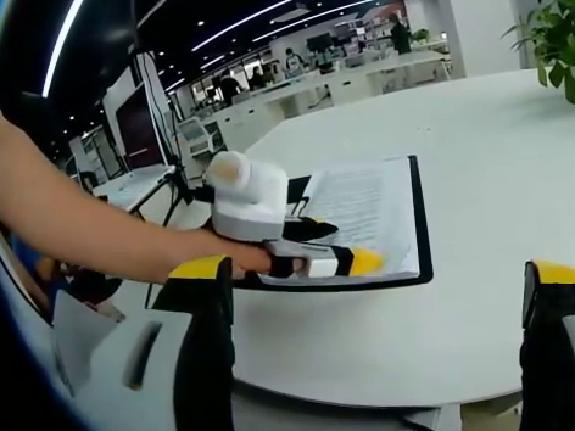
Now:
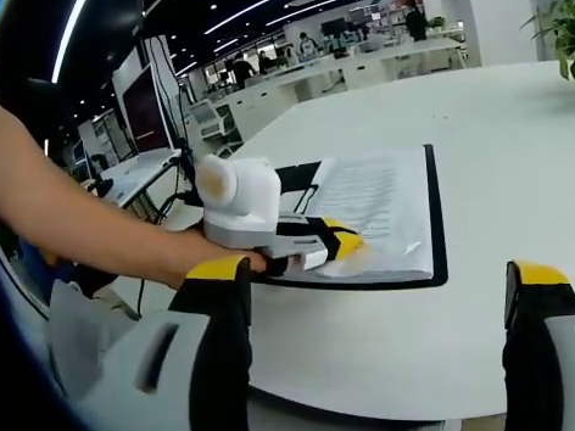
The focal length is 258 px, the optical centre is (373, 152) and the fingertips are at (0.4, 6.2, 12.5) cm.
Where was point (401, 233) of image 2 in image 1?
[388, 237]
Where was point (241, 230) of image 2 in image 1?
[251, 220]
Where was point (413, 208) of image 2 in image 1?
[399, 214]
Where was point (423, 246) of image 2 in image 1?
[409, 248]
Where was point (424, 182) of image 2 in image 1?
[409, 190]
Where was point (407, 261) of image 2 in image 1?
[394, 262]
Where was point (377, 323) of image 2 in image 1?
[369, 321]
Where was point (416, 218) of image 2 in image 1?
[401, 223]
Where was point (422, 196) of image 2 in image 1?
[407, 203]
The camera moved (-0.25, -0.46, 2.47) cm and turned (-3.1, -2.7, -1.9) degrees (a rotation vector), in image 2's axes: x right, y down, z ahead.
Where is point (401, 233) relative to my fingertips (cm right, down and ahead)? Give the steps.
In image 1: (388, 237)
Lens distortion: small
Without the rotation = (388, 237) rotated by (3.1, 2.7, 1.9) degrees = (397, 223)
Shift in y = 223 - 233 = -10 px
Pixels from centre = 223 - 152 = 71 px
Depth = (focal length * move down - pixels from centre * move ahead) / shift = (258 * (-0.46) - 71 * 2.47) / (-10) = (-118.68 - 175.37) / (-10) = -294.05 / (-10) = 29.4 cm
Right of the camera ~ 3.3 cm
Down from the camera ~ 9.6 cm
Offset = (right, down, depth) - fingertips = (3.3, 9.6, 29.4) - (0.4, 6.2, 12.5) = (2.9, 3.4, 16.9) cm
Between the fingers? no
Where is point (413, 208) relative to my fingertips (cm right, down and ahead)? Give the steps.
In image 1: (399, 214)
Lens distortion: small
Without the rotation = (399, 214) rotated by (3.1, 2.7, 1.9) degrees = (409, 201)
Shift in y = 201 - 208 = -7 px, too small to triangulate
Depth ~ 33.0 cm
Right of the camera ~ 5.3 cm
Down from the camera ~ 7.4 cm
Offset = (right, down, depth) - fingertips = (5.3, 7.4, 33.0) - (0.4, 6.2, 12.5) = (4.9, 1.2, 20.5) cm
Between the fingers? no
